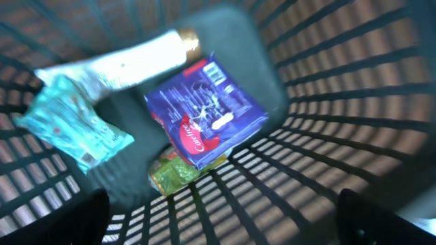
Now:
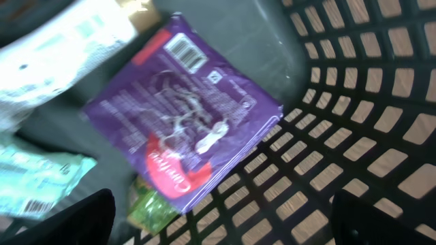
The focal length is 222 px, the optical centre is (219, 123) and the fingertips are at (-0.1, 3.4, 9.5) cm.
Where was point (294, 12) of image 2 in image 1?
[281, 66]
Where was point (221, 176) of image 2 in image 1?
[224, 147]
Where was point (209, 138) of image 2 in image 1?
[221, 120]
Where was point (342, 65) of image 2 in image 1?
[308, 100]
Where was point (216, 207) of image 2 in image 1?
[214, 181]
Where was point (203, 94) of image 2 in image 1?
[221, 97]
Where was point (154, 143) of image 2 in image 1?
[186, 120]
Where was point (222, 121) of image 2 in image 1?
[230, 113]
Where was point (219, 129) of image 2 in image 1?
[228, 117]
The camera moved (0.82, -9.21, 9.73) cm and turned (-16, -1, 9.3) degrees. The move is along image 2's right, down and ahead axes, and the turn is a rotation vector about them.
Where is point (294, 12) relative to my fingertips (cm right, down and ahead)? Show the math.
In image 1: (281, 66)
Lens distortion: small
Corrected for the turn = (281, 66) rotated by (16, 1, -9.3) degrees = (277, -19)
Parallax in y = -19 - 12 = -31 px
Pixels from centre = -19 - 123 = -142 px
Depth = (focal length * move down - pixels from centre * move ahead) / parallax = (222 * (-9.21) - (-142) * 9.73) / (-31) = (-2044.62 - (-1381.66)) / (-31) = -662.96 / (-31) = 21.4 cm
Right of the camera ~ 7.3 cm
Down from the camera ~ -10.9 cm
From the fingertips = (right, down, depth) - fingertips = (7.3, -10.9, 21.4) - (-0.1, 3.4, 9.5) = (7.4, -14.3, 11.9) cm
Between the fingers? no
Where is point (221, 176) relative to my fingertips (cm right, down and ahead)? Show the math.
In image 1: (224, 147)
Lens distortion: small
Corrected for the turn = (224, 147) rotated by (16, 1, -9.3) degrees = (227, 83)
Parallax in y = 83 - 176 = -93 px
Pixels from centre = 83 - 123 = -40 px
Depth = (focal length * move down - pixels from centre * move ahead) / parallax = (222 * (-9.21) - (-40) * 9.73) / (-93) = (-2044.62 - (-389.2)) / (-93) = -1655.42 / (-93) = 17.8 cm
Right of the camera = (x - centre x) * depth / focal length = (221 - 219) * 17.8 / 222 = 0.2 cm
Down from the camera = (y - centre y) * depth / focal length = (176 - 123) * 17.8 / 222 = 4.2 cm
From the fingertips = (right, down, depth) - fingertips = (0.2, 4.2, 17.8) - (-0.1, 3.4, 9.5) = (0.3, 0.8, 8.3) cm
Between the fingers? no
